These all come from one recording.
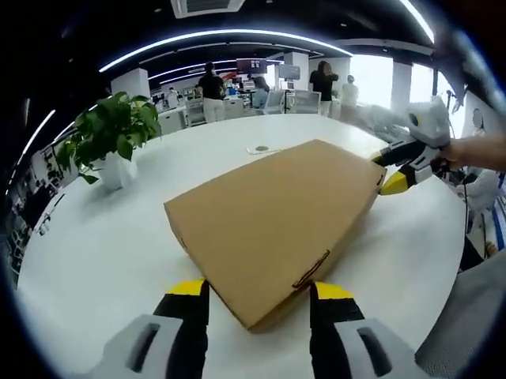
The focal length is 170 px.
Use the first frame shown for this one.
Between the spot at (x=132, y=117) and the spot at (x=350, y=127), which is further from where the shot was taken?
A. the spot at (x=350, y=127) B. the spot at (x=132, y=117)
A. the spot at (x=350, y=127)
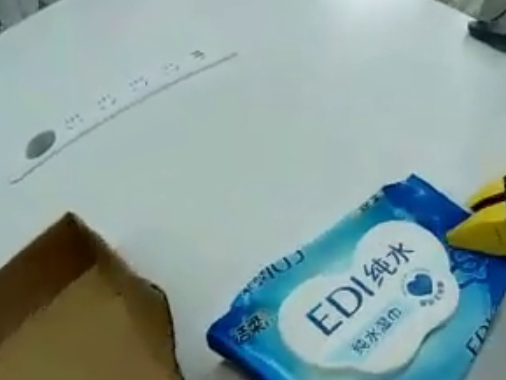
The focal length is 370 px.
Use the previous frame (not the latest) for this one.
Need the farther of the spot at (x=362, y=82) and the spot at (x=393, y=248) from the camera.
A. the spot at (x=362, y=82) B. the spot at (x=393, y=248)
A. the spot at (x=362, y=82)
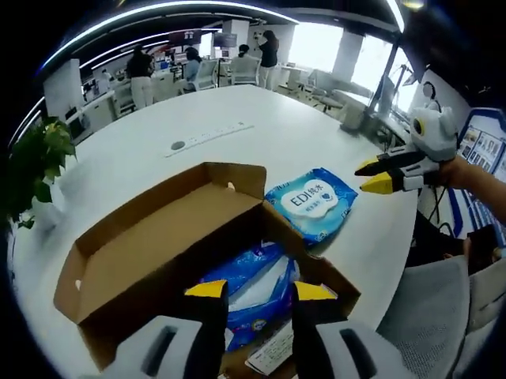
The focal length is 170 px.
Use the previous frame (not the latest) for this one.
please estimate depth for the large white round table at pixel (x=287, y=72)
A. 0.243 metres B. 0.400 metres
B. 0.400 metres
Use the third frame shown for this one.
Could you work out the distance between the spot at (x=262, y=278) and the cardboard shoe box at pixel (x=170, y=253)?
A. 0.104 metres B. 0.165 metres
A. 0.104 metres
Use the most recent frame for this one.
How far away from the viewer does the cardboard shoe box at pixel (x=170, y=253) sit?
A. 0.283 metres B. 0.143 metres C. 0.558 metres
B. 0.143 metres
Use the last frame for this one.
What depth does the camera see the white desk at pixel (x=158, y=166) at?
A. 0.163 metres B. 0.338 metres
B. 0.338 metres
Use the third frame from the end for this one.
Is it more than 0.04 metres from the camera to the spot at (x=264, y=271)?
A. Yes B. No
A. Yes
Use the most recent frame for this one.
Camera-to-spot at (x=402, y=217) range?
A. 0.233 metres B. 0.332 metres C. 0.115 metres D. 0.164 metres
B. 0.332 metres
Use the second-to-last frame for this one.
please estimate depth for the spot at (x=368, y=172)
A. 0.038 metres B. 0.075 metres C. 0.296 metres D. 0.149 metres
C. 0.296 metres
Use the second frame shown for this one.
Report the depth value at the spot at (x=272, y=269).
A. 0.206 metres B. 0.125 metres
A. 0.206 metres
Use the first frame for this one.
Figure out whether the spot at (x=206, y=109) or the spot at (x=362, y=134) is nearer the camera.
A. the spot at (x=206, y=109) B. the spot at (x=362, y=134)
B. the spot at (x=362, y=134)
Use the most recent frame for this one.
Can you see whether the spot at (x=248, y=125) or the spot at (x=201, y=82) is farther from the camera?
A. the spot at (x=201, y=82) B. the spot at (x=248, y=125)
A. the spot at (x=201, y=82)
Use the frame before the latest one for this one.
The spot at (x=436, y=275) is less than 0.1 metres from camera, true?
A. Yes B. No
B. No
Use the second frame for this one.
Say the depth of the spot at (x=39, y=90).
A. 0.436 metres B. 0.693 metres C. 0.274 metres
A. 0.436 metres
